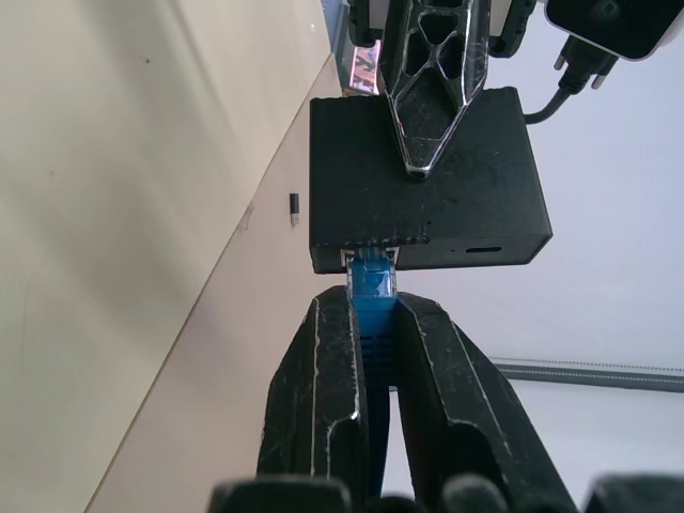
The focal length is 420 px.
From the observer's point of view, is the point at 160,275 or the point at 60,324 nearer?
the point at 60,324

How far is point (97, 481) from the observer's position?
0.22 metres

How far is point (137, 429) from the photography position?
24.7cm

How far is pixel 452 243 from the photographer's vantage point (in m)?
0.11

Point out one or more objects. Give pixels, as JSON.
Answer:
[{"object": "blue Ethernet cable", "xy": [373, 305]}]

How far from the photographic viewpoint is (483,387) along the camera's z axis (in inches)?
2.47

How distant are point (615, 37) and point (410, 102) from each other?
8.7 centimetres

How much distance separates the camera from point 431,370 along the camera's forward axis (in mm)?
65

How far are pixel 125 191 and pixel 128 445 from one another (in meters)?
0.15

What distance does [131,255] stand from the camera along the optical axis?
245 millimetres

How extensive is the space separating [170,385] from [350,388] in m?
0.25

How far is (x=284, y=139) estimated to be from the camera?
0.48m

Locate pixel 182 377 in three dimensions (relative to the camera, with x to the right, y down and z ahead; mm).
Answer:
(-106, 83, 287)

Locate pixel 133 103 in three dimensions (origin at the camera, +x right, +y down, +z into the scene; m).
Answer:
(-0.121, -0.091, 0.248)

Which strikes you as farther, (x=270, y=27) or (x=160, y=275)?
(x=270, y=27)

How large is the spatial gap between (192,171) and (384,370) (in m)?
0.26

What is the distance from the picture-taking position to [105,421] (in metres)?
0.23

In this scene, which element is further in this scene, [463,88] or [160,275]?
[160,275]
